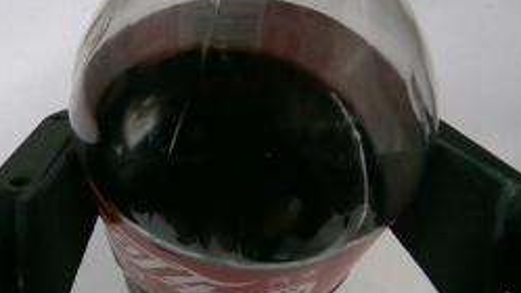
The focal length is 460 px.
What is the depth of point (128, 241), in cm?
8.5
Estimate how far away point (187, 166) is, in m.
0.072
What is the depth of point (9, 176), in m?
0.077
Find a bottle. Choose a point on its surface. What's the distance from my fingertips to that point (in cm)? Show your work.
Where the fingertips would meet: pixel (245, 140), depth ≈ 11.2 cm
Bottle: pixel (252, 103), depth ≈ 7.0 cm
Forward = object depth − fingertip depth = 7.0 − 11.2 = -4.2 cm
Right of the fingertips ≈ -0.3 cm
Down from the fingertips ≈ -0.6 cm
Straight-line distance = √(forward² + right² + down²) = √((-4.2)² + (-0.3)² + (-0.6)²) = 4.3 cm
